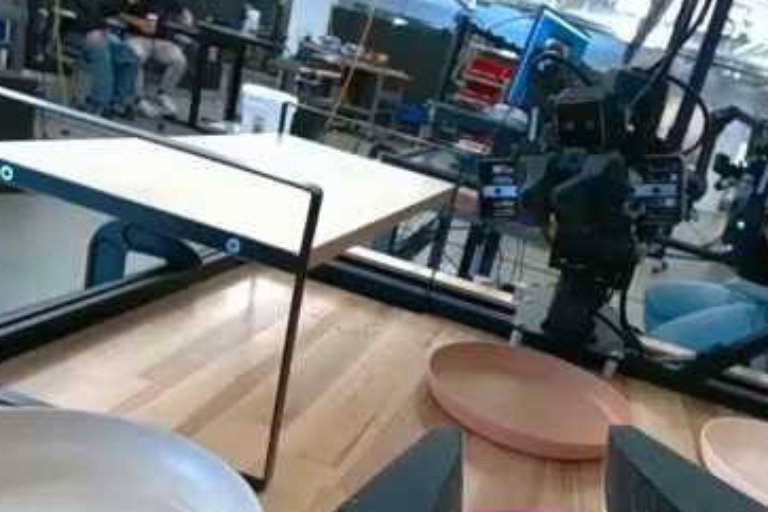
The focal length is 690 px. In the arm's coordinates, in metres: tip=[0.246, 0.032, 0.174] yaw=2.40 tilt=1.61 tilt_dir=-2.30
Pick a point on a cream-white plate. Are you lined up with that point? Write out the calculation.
Cream-white plate: pixel (7, 498)
Where the gripper would land if lowered vertically: below the picture
Error right in the picture ~ -0.203 m
Error up in the picture ~ 0.190 m
Picture right, in the arm's axes = (cos(yaw), sin(yaw)) = (cos(2.40), sin(2.40)) = (-0.737, 0.675)
Picture up, in the arm's axes = (-sin(yaw), cos(yaw)) = (-0.675, -0.737)
Move = error right * picture right + error up * picture up = -0.203 * (-0.737, 0.675) + 0.190 * (-0.675, -0.737) = (0.021, -0.277) m
Target = tip + move = (0.246, 0.032) + (0.021, -0.277) = (0.267, -0.245) m
Length of the move = sqrt(0.021**2 + (-0.277)**2) = 0.278 m
Lined up (within 0.02 m)? 0.278 >= 0.02, so no
